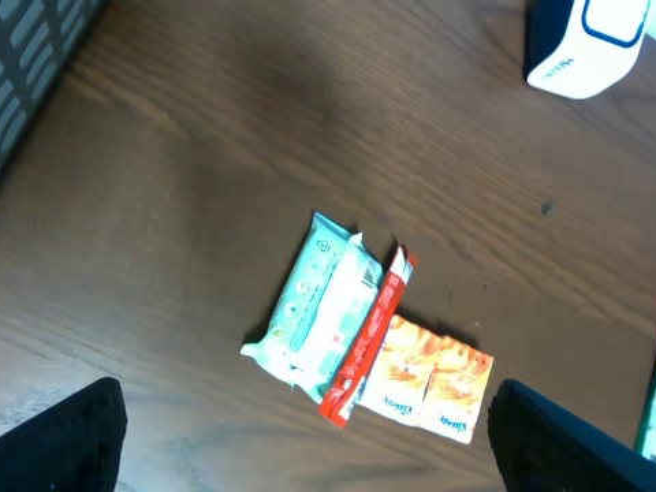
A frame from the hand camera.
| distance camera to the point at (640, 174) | 51 centimeters |
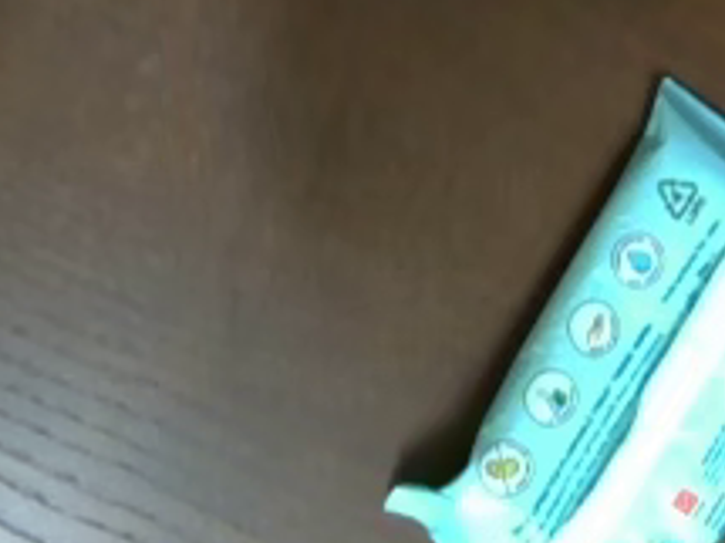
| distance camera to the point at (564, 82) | 27 centimeters |
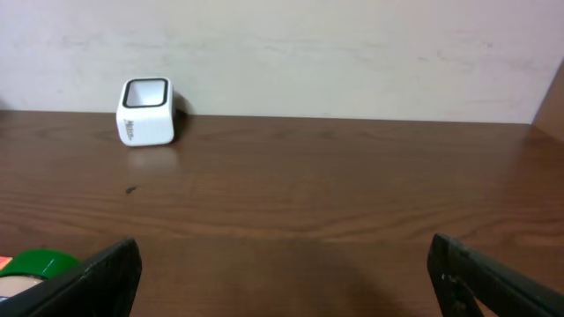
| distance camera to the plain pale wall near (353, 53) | 55 centimeters |
